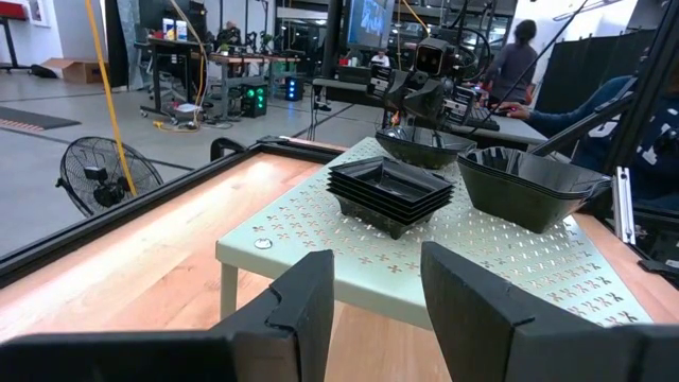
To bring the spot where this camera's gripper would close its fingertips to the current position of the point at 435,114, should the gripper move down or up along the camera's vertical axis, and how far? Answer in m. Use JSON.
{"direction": "up", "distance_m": 0.146}

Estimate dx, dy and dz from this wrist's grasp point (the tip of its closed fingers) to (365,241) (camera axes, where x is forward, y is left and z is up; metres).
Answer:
(0.099, -0.004, -0.009)

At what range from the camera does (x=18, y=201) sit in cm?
194.1

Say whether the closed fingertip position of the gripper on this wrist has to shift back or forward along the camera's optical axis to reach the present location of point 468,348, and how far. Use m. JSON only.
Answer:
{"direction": "back", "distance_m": 0.036}

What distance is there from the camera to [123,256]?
38.2 centimetres

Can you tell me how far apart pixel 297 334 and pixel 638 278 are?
62.5 cm

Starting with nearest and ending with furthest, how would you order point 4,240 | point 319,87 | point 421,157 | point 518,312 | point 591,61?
point 518,312
point 421,157
point 319,87
point 4,240
point 591,61

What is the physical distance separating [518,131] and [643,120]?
54.1 cm

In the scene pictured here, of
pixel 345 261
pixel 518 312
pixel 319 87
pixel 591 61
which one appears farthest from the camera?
pixel 591 61

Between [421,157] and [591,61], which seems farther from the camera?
[591,61]

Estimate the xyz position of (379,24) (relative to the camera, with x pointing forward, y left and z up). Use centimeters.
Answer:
(140.5, -15.2, 69.7)

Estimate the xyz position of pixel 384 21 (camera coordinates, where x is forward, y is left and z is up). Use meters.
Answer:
(1.452, -0.180, 0.735)

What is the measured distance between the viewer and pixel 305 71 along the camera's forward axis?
447.1 cm

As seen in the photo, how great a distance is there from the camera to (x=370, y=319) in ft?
1.151

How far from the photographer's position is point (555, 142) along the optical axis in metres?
0.692

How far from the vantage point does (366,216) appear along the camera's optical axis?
228 millimetres

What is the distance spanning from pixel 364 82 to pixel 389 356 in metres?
1.046

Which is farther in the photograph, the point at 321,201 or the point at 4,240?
the point at 4,240

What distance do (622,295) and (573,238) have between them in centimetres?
6.8

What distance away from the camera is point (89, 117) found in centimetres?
338.6

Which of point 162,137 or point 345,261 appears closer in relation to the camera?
point 345,261

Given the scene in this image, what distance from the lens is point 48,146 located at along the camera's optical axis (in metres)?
2.769

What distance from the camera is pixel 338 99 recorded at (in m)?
1.239

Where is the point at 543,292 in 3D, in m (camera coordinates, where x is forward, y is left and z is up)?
(0.183, -0.108, -0.052)

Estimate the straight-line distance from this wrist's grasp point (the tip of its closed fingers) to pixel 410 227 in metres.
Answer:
0.119

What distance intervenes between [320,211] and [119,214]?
1.135ft

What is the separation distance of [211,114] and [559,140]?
12.646 feet
